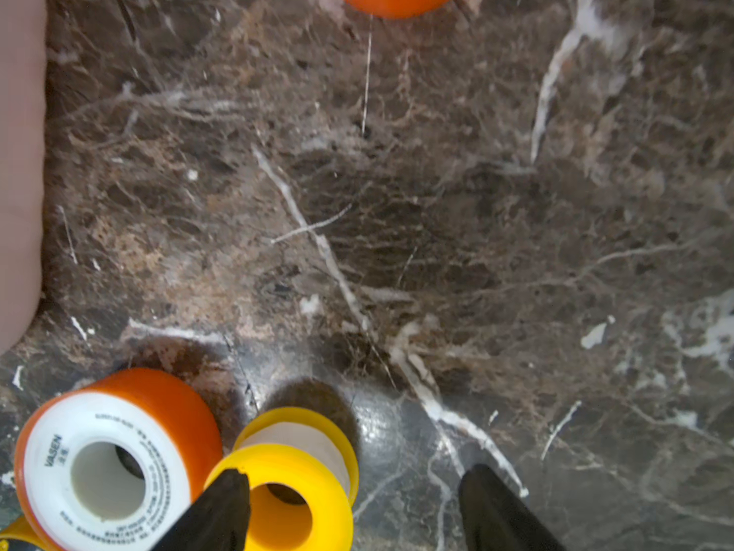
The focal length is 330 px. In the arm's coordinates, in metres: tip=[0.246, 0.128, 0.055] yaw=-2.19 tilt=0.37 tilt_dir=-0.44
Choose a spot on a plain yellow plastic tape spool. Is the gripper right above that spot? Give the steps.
Plain yellow plastic tape spool: pixel (334, 518)
Where the gripper would land: (363, 410)
Offset right in the picture ≈ -0.009 m
Offset up in the picture ≈ -0.027 m
Picture right, in the arm's axes = (cos(yaw), sin(yaw)) = (cos(-2.19), sin(-2.19)) = (-0.580, -0.814)
Picture up, in the arm's axes = (-sin(yaw), cos(yaw)) = (0.814, -0.580)
Move = offset right × picture right + offset up × picture up = -0.009 × (-0.580, -0.814) + (-0.027) × (0.814, -0.580) = (-0.017, 0.023) m
New position = tip + move = (0.246, 0.128) + (-0.017, 0.023) = (0.229, 0.151) m
Distance to move = √((-0.017)² + 0.023²) = 0.029 m
Lined up (within 0.02 m)? 0.029 ≥ 0.02, so no
